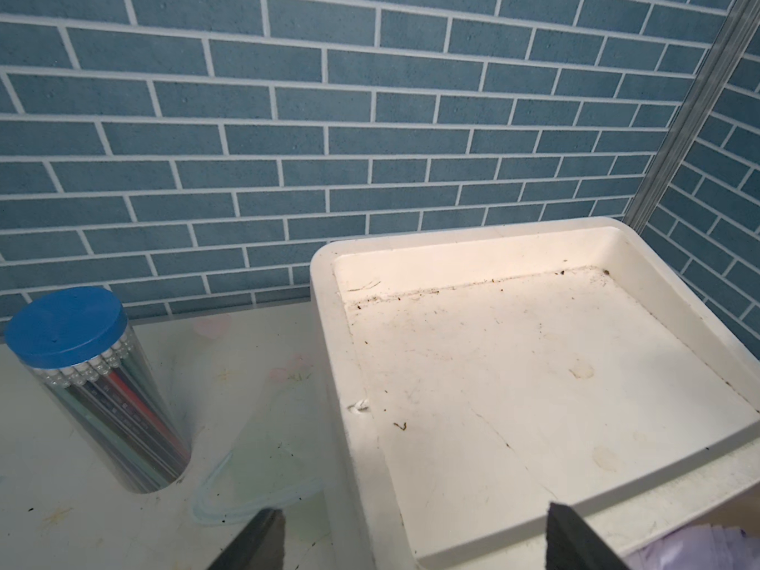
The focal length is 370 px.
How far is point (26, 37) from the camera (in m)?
0.346
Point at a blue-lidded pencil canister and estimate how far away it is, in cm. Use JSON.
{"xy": [70, 335], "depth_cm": 26.4}
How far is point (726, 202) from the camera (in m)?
0.623
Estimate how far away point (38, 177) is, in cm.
41.6
